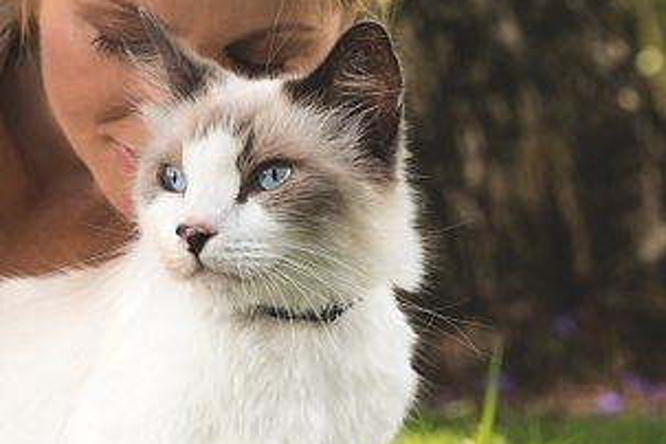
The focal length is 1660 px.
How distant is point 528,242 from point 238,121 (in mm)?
3151

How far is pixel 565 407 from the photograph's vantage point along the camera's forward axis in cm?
429

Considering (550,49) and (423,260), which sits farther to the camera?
(550,49)

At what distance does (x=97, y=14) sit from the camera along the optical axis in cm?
178

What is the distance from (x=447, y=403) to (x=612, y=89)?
3.96ft

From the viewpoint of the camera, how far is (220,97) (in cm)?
161

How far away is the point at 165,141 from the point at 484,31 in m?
3.07

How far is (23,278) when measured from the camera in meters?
1.85

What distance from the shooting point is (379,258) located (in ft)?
5.33

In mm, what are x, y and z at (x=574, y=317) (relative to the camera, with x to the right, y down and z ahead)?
(687, 272, 4704)

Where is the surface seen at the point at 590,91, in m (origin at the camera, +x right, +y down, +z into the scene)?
(0.75, -0.38, 4.85)

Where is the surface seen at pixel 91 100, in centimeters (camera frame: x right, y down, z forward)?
(-26, -13, 183)

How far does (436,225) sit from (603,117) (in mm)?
979

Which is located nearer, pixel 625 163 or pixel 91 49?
pixel 91 49

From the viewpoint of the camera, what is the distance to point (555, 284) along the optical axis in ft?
15.5

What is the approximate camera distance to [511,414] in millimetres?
4093

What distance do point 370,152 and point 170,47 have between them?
0.72ft

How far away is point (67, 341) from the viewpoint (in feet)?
5.42

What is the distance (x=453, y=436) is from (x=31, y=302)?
1.75 m

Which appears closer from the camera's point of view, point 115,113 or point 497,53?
point 115,113

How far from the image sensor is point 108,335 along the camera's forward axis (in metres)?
1.61
